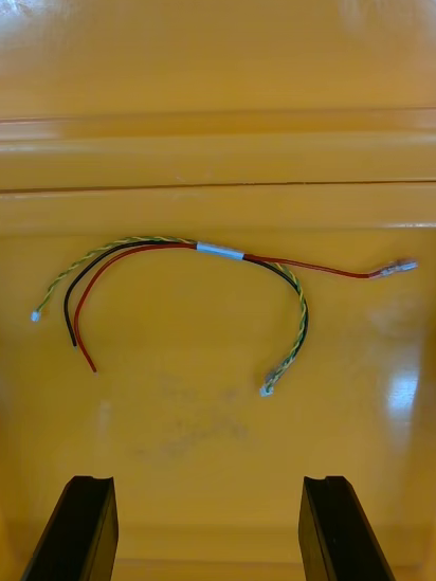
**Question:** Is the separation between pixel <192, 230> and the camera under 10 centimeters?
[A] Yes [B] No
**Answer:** B

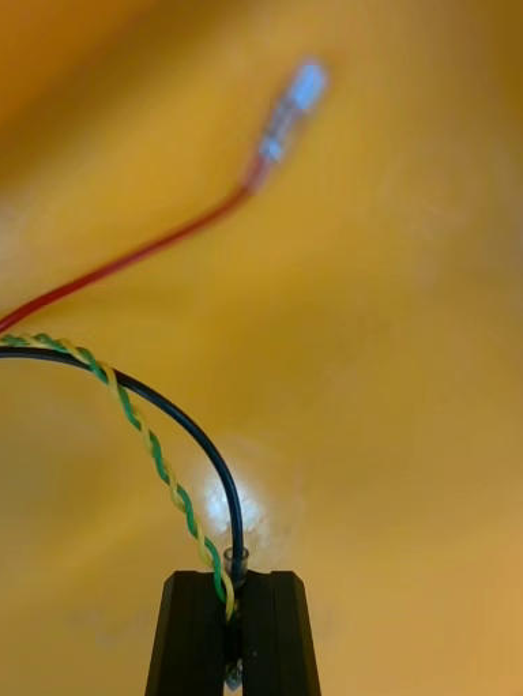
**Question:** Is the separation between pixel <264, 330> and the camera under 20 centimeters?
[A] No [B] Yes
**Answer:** B

